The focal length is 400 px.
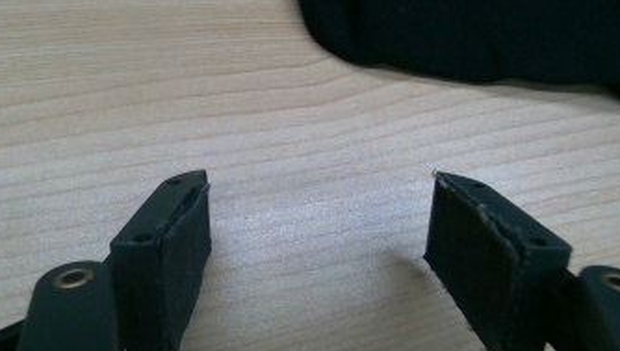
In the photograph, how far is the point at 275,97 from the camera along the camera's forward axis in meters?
0.137

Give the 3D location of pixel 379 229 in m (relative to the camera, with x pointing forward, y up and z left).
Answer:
(0.116, -0.015, -0.020)

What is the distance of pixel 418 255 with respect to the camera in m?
0.113

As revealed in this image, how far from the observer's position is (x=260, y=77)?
141 millimetres

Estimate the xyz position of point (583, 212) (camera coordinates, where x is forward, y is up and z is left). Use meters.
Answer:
(0.128, -0.011, -0.084)

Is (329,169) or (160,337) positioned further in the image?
(329,169)

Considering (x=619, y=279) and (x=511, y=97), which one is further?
(x=511, y=97)

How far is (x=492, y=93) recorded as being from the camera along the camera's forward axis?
15.1 centimetres

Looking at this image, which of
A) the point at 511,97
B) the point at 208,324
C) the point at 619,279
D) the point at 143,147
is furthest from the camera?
the point at 511,97

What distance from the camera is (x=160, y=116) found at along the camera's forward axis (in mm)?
126

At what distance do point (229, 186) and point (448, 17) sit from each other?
11.2 centimetres

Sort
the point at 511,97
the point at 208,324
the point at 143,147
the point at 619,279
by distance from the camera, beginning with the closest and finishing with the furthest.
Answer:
the point at 619,279
the point at 208,324
the point at 143,147
the point at 511,97

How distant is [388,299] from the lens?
106mm

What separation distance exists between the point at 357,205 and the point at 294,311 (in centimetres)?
3.6

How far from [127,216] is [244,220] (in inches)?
1.26

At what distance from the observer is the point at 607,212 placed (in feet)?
0.425

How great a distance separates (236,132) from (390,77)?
0.200 feet

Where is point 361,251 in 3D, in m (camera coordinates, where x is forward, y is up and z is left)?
(0.112, -0.021, -0.014)

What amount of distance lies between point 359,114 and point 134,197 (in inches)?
3.00

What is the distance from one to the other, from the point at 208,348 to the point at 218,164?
52 mm

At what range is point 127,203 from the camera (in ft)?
0.359

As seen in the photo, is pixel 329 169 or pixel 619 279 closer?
pixel 619 279

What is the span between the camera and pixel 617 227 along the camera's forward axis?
127 mm
